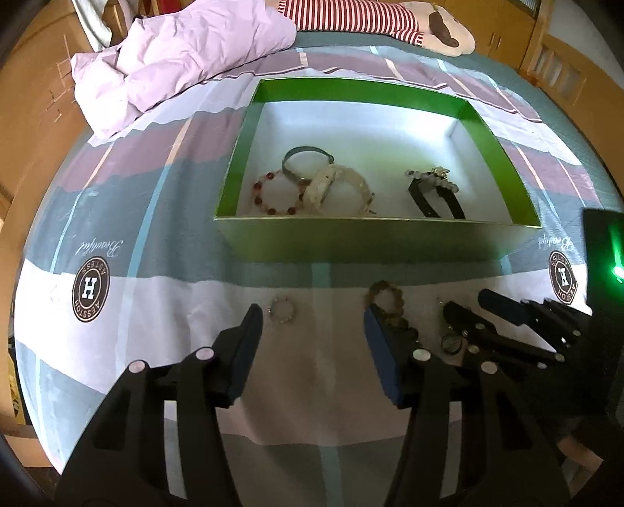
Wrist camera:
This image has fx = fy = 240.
Question: How far away from the viewer does the surface at 451,102 sit? Reply in plain English.
Answer: The surface at 451,102 sits about 23.8 centimeters away.

Question: How far away from the viewer does the bedsheet at pixel 164,296 sit? Reply in plain English.
Answer: The bedsheet at pixel 164,296 sits about 18.5 centimeters away.

Question: How far away from the viewer does the green box at pixel 374,237 sit? Reply in plain English.
Answer: The green box at pixel 374,237 sits about 16.4 centimeters away.

Question: How far away from the viewer does the black headband at pixel 437,194 sit? Reply in plain English.
Answer: The black headband at pixel 437,194 sits about 23.6 centimeters away.

